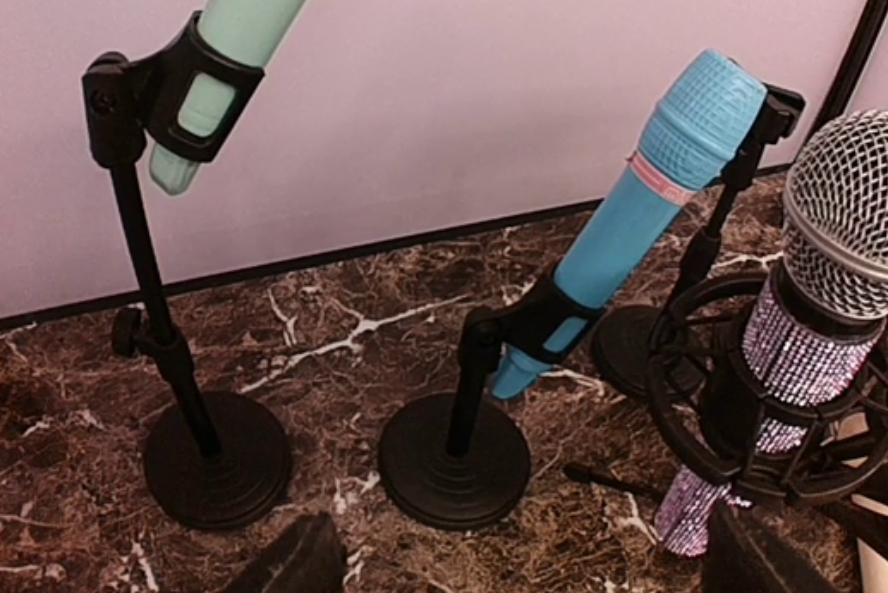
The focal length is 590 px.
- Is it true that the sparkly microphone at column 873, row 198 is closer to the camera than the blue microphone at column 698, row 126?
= yes
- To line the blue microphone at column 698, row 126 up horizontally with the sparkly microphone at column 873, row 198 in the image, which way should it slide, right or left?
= right
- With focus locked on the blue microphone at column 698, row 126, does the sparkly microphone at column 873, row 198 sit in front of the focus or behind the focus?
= in front of the focus
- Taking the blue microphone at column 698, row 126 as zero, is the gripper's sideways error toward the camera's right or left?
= left
